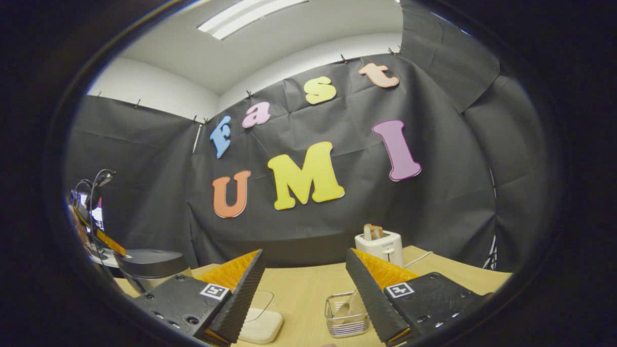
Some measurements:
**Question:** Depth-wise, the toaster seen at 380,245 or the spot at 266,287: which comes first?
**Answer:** The toaster seen at 380,245.

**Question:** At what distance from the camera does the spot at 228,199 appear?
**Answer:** Approx. 940 mm.

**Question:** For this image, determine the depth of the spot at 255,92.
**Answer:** Approx. 1208 mm.

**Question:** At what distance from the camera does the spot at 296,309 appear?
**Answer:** Approx. 315 mm.

